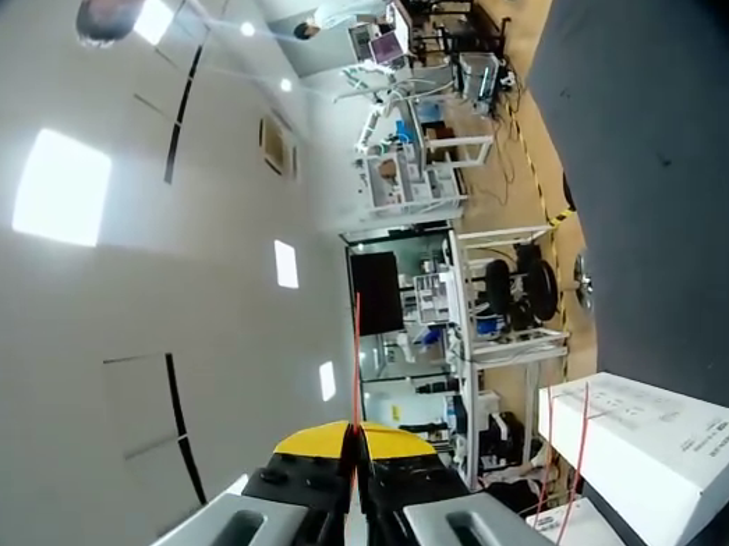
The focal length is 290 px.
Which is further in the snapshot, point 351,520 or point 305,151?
point 305,151

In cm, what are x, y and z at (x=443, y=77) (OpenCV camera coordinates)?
(70.4, -174.0, 211.1)

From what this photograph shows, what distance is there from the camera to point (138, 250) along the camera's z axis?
1.48 metres

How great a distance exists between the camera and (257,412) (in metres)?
2.54

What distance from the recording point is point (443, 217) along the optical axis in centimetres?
477.6

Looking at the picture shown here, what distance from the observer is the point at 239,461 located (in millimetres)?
2030

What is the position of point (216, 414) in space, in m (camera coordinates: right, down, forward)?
(-1.190, 1.120, 1.950)

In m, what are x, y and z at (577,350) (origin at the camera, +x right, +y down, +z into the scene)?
(1.356, 0.455, 1.454)

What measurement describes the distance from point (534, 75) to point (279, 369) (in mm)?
3401

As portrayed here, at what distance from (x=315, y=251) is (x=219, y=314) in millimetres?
2786

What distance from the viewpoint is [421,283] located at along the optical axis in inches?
82.09

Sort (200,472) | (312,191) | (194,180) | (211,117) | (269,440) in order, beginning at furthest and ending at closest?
1. (312,191)
2. (269,440)
3. (211,117)
4. (194,180)
5. (200,472)

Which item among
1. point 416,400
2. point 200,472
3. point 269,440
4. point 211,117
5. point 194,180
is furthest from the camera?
point 416,400

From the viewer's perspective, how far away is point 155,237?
5.400ft

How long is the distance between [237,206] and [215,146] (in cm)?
67.9

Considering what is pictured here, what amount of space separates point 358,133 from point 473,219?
98.86 inches

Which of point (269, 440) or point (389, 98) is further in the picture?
point (269, 440)

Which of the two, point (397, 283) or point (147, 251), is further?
point (397, 283)

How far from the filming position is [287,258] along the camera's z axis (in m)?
3.83

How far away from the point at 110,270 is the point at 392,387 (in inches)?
207.30

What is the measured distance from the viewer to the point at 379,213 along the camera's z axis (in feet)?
15.91

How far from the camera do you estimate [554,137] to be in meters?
0.35

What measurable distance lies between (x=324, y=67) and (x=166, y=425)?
20.631ft
